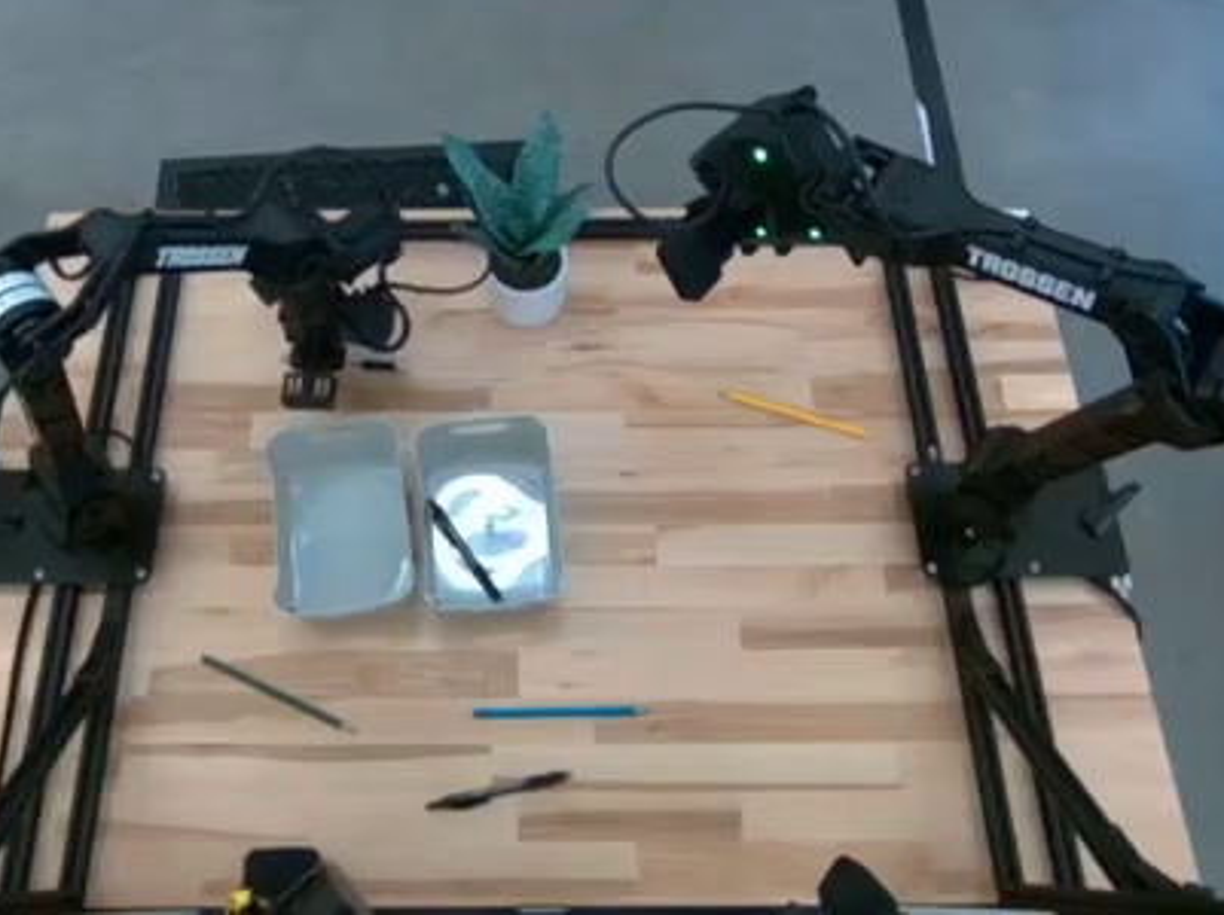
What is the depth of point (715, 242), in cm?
87.0
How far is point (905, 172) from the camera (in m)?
0.734
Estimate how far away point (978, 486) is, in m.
0.908
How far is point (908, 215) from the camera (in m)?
0.716
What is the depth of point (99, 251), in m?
0.725
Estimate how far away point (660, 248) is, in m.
0.855
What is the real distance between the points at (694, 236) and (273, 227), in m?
0.369
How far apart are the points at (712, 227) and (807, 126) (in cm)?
15.6
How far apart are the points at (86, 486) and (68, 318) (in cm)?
24.8
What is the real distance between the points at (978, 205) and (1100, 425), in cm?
20.8
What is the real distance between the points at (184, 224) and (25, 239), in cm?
11.8
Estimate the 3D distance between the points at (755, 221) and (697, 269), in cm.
6.4
